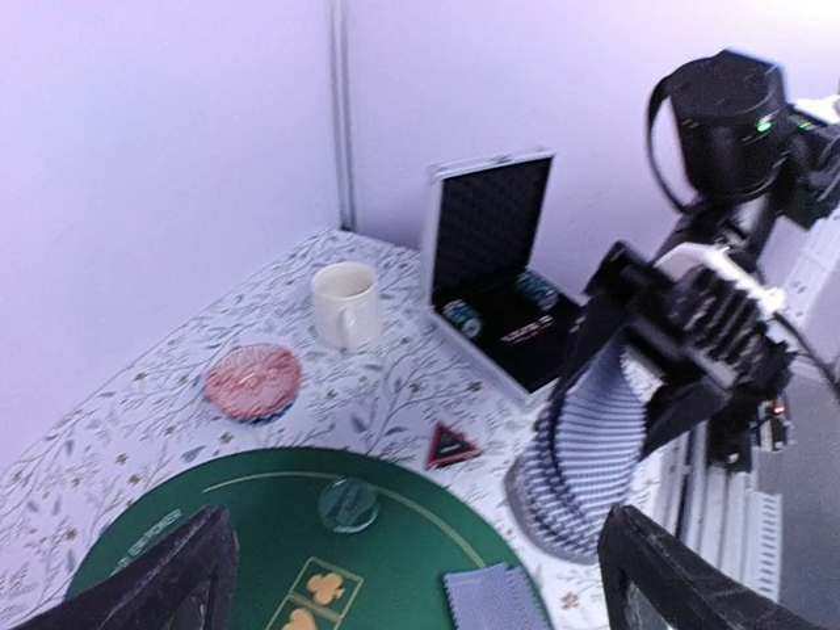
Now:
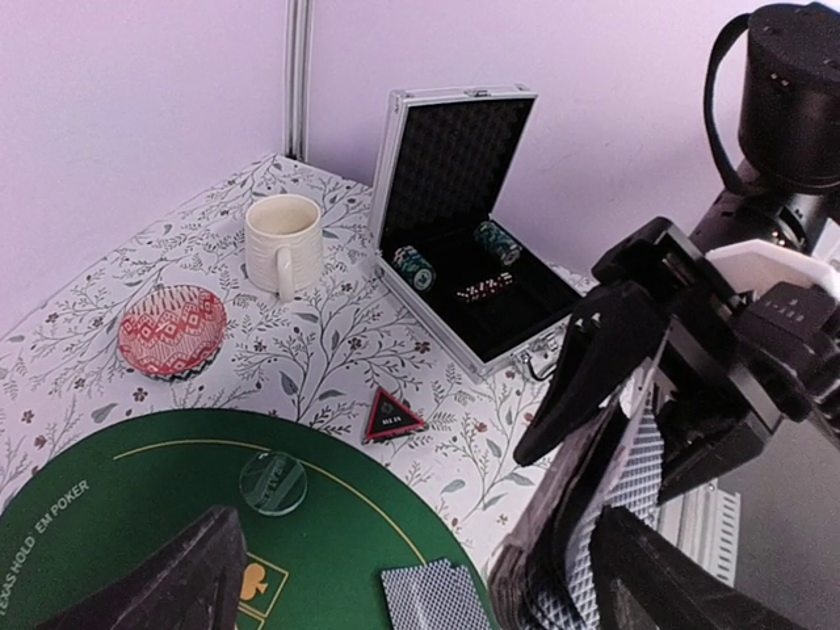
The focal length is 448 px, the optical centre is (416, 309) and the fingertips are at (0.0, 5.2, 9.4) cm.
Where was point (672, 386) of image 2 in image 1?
[662, 372]
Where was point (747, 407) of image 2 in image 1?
[701, 373]
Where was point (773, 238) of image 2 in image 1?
[718, 241]
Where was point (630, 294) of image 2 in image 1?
[595, 298]
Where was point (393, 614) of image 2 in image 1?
[455, 610]
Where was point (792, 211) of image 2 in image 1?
[730, 220]
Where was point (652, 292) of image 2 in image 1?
[616, 295]
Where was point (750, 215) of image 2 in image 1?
[699, 228]
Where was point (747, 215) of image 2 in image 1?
[697, 229]
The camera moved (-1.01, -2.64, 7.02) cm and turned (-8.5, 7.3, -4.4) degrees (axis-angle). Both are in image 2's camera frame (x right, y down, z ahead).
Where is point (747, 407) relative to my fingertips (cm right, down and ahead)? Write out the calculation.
Same point in image 1: (701, 373)
Lens distortion: too large to triangulate
Depth ≈ 13.1 cm
Right of the camera ≈ 12.2 cm
Down from the camera ≈ 3.6 cm
Offset = (right, down, depth) - fingertips = (12.2, 3.6, 13.1) - (0.0, 5.2, 9.4) = (12.2, -1.6, 3.7) cm
Between the fingers? no
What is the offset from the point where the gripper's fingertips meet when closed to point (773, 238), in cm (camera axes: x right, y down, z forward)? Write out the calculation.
Same point in image 1: (718, 241)
Lens distortion: too large to triangulate
Depth ≈ 14.4 cm
Right of the camera ≈ 14.9 cm
Down from the camera ≈ -3.0 cm
Offset = (right, down, depth) - fingertips = (14.9, -3.0, 14.4) - (0.0, 5.2, 9.4) = (14.9, -8.2, 5.0) cm
Between the fingers? no
